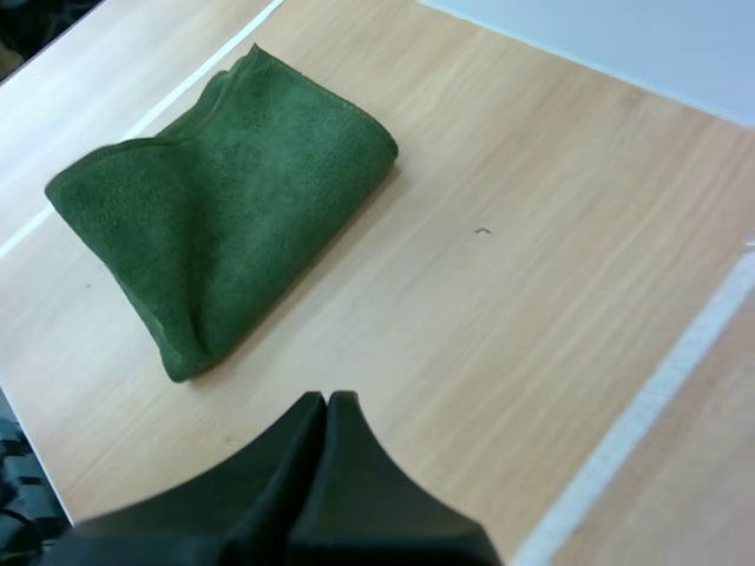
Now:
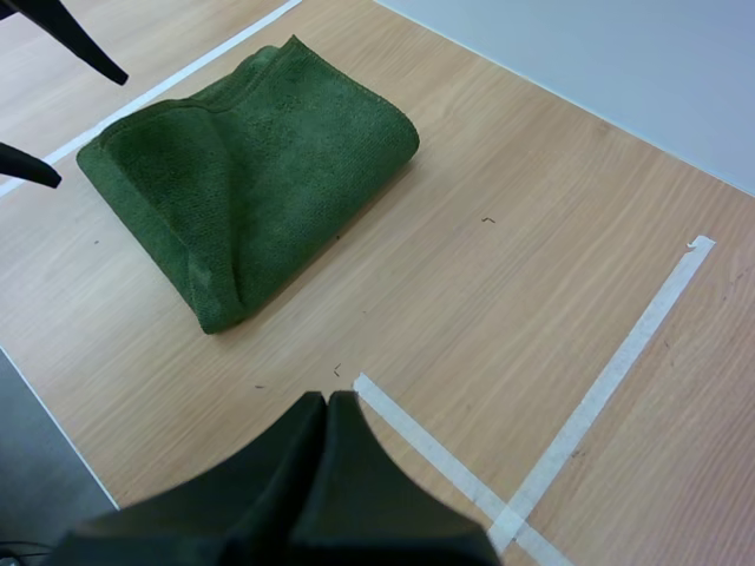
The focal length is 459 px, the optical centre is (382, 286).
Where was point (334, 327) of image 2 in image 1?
[305, 370]
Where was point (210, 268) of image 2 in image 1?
[161, 321]
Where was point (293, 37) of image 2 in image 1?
[254, 46]
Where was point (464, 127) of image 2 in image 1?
[458, 118]
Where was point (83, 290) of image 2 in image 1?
[75, 337]
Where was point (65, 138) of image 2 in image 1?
hidden
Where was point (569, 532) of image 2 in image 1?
out of view
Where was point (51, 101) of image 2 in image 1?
[57, 144]
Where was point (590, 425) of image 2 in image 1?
[600, 492]
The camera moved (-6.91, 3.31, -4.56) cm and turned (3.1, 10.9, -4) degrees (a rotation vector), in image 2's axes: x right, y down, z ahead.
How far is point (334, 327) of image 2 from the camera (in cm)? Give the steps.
In image 1: (305, 370)
Lens distortion: small
Corrected for the turn = (305, 370) rotated by (-3.1, -10.9, 4) degrees = (203, 392)
Shift in x = 203 - 334 = -131 px
Pixels from centre = 203 - 382 = -179 px
Depth = (focal length × move right - pixels from centre × move ahead) / shift = (459 × (-6.91) - (-179) × (-4.56)) / (-131) = (-3171.69 - 816.24) / (-131) = -3987.93 / (-131) = 30.4 cm
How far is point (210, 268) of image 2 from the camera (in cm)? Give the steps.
In image 1: (161, 321)
Lens distortion: small
Corrected for the turn = (161, 321) rotated by (-3.1, -10.9, 4) degrees = (36, 331)
Shift in x = 36 - 210 = -174 px
Pixels from centre = 36 - 382 = -346 px
Depth = (focal length × move right - pixels from centre × move ahead) / shift = (459 × (-6.91) - (-346) × (-4.56)) / (-174) = (-3171.69 - 1577.76) / (-174) = -4749.45 / (-174) = 27.3 cm
